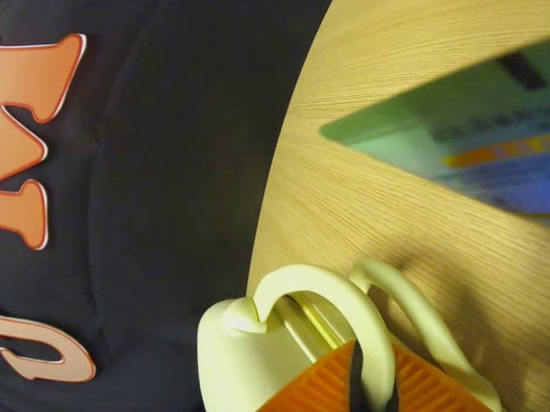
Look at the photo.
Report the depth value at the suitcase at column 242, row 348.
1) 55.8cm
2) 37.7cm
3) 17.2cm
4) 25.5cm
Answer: 3)
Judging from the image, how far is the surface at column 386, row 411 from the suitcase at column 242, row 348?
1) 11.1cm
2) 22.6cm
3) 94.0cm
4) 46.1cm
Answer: 1)
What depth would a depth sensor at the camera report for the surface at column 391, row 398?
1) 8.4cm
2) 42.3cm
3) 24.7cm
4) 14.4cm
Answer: 1)
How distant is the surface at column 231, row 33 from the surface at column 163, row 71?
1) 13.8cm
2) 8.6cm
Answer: 1)
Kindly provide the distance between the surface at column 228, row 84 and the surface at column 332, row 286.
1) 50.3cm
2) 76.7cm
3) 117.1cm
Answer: 1)
